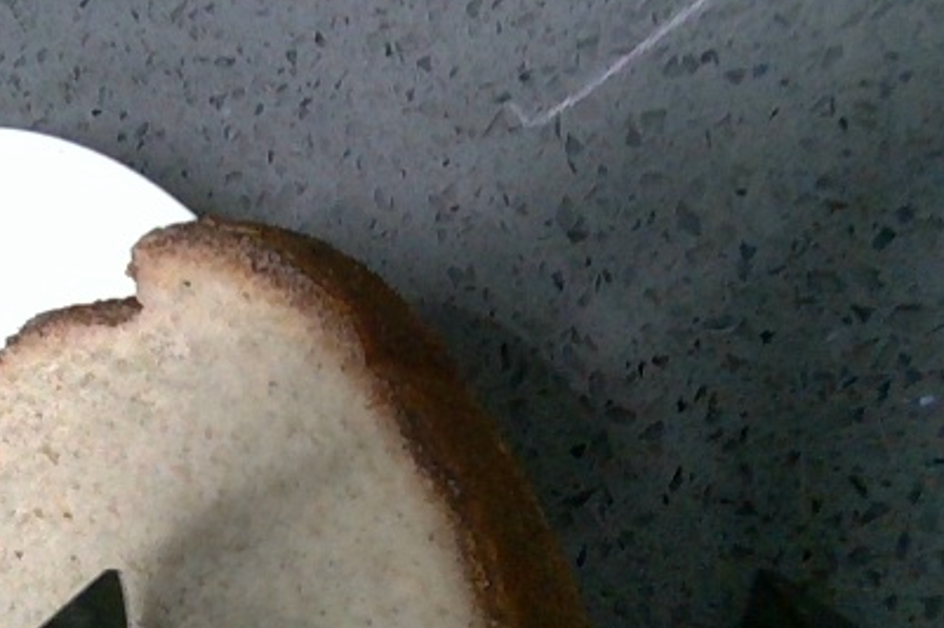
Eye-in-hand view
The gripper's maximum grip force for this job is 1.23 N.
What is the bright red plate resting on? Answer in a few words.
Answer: The plate is white, on a speckled grey surface
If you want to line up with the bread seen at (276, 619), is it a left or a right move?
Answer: left
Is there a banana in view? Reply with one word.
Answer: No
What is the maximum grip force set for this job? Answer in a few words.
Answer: 1.23 N
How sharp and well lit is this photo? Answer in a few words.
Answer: Slightly soft, with dim, uneven lighting
